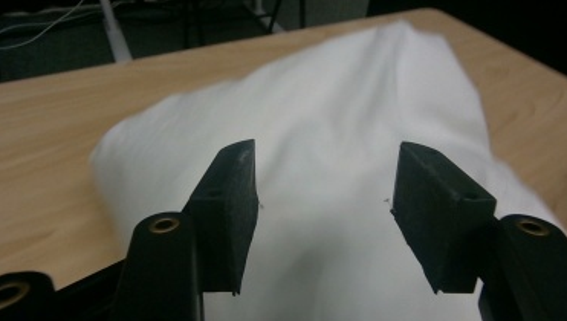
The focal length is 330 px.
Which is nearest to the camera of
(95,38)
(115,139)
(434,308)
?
(434,308)

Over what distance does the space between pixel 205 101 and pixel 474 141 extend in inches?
10.10

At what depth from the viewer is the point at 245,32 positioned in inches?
68.72

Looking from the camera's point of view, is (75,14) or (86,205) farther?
(75,14)

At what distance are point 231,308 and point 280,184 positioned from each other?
9.8cm

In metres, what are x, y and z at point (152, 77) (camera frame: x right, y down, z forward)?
(-0.137, -0.087, 0.351)

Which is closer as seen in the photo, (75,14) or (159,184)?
(159,184)

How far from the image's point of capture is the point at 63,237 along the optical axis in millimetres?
220

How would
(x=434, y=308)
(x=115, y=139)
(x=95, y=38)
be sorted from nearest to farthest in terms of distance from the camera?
(x=434, y=308), (x=115, y=139), (x=95, y=38)

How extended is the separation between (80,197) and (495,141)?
0.357 m

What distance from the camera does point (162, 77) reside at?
35.2 centimetres

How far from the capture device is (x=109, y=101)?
31.9 cm

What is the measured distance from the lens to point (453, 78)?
371 mm

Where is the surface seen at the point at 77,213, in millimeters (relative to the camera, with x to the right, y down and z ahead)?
(-142, 36, 233)

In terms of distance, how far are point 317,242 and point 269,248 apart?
0.103ft

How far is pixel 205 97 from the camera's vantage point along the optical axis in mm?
327

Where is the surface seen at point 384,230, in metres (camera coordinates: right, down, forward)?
(0.070, 0.048, 0.227)

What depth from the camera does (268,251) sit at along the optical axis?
21.6 centimetres

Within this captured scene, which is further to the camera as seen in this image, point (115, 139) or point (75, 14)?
point (75, 14)

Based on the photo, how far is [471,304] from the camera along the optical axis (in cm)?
19.5

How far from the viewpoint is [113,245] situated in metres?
0.217

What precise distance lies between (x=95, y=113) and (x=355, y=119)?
0.785ft

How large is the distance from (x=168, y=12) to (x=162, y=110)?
6.148 feet
